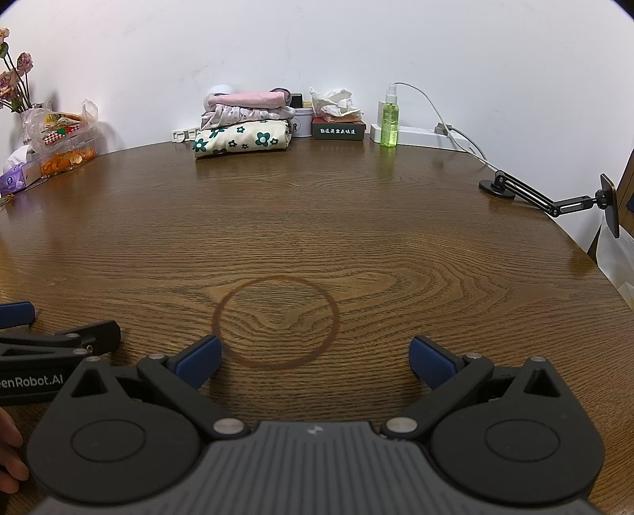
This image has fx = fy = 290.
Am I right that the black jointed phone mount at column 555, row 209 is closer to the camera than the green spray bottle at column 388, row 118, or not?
Yes.
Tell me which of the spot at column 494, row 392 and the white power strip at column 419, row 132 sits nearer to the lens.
The spot at column 494, row 392.
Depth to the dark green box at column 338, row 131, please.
0.56 metres.
